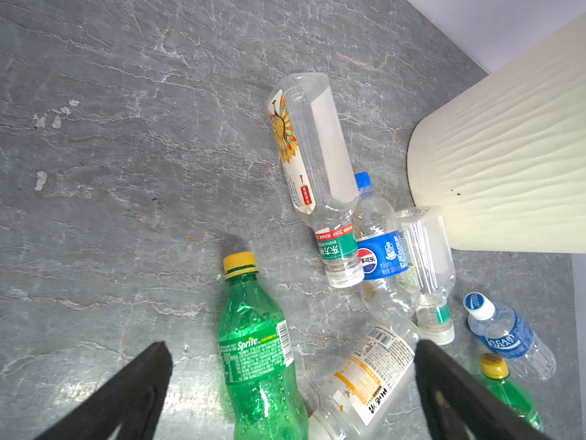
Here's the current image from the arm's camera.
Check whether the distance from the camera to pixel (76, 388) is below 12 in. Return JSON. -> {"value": true}
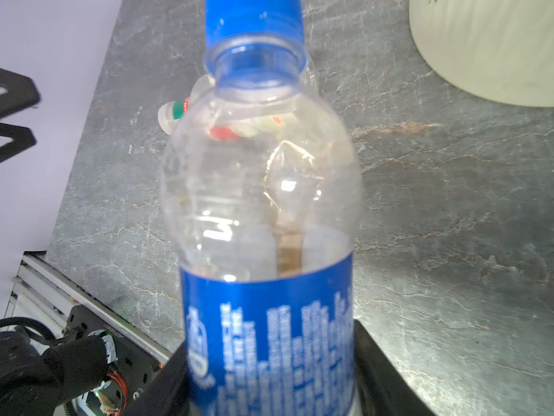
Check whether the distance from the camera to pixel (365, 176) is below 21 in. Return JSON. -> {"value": true}
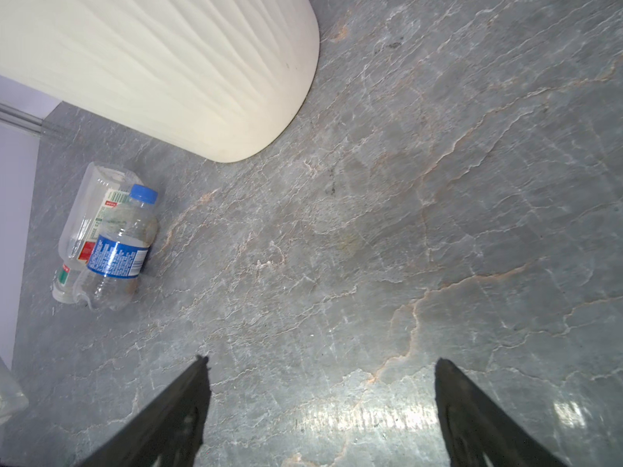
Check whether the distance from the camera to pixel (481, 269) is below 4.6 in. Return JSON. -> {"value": false}
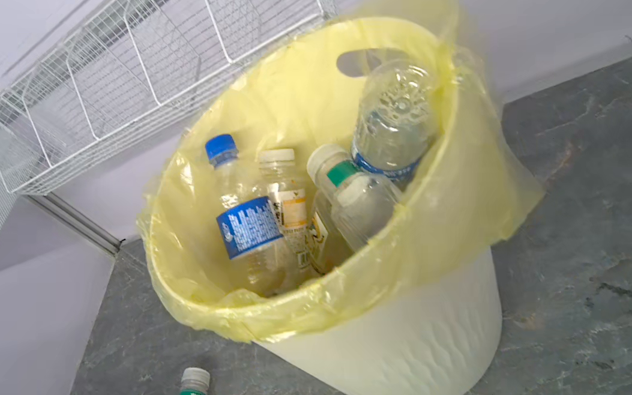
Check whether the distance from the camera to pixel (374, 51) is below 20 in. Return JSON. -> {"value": true}
